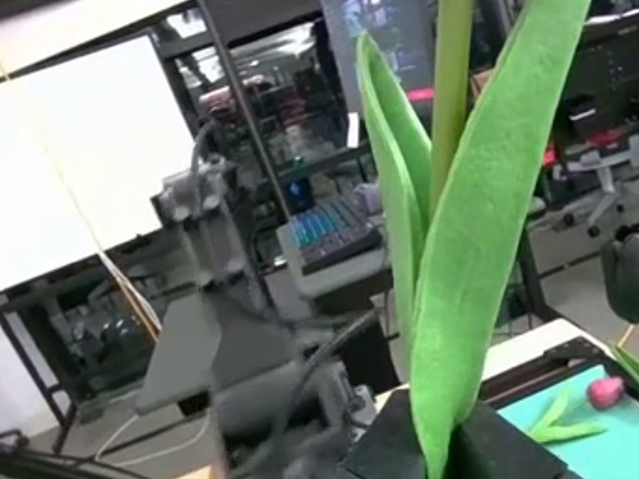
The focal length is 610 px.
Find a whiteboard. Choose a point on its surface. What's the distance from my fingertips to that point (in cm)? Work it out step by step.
Where the fingertips would meet: pixel (449, 417), depth ≈ 10.9 cm
Whiteboard: pixel (92, 107), depth ≈ 287.5 cm
Forward = object depth − fingertip depth = 287.5 − 10.9 = 276.6 cm
Right of the fingertips ≈ -142.6 cm
Down from the fingertips ≈ -99.9 cm
Total distance = √(forward² + right² + down²) = √(276.6² + (-142.6)² + (-99.9)²) = 326.8 cm
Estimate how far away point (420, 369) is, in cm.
9.3
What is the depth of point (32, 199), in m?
2.904
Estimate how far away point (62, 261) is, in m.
3.017
